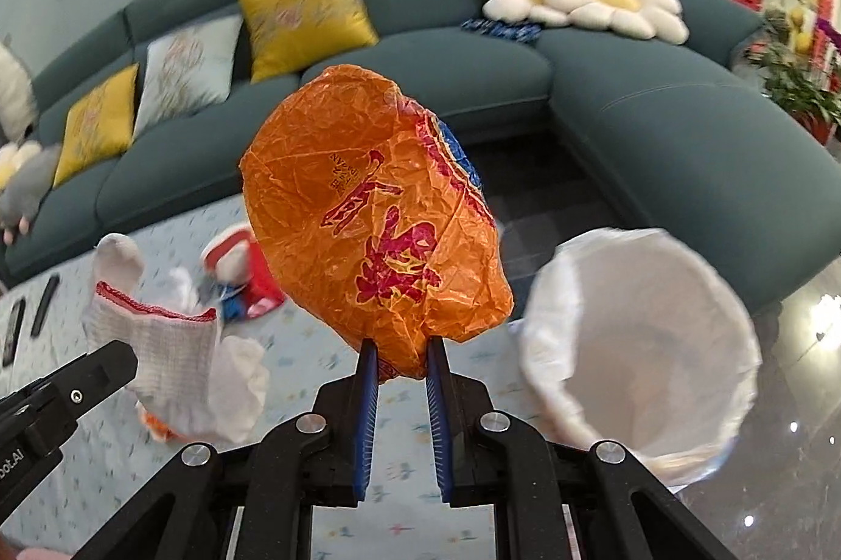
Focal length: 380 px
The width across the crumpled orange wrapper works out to 0.083 m.
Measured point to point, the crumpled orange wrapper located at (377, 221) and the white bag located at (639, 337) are 0.459 m apart.
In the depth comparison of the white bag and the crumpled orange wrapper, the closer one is the crumpled orange wrapper.
